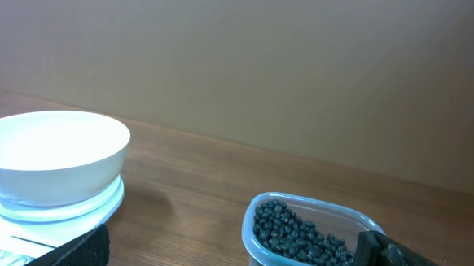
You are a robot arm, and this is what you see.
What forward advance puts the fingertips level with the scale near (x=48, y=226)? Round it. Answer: 15 cm
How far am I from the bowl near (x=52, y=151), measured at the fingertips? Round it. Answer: 39 cm
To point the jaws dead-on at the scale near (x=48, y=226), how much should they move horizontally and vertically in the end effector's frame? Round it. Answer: 21 cm to the left, 13 cm down
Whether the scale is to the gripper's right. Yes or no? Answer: no
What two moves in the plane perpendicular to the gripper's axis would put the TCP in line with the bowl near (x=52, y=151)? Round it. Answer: 27 cm to the left, 9 cm down
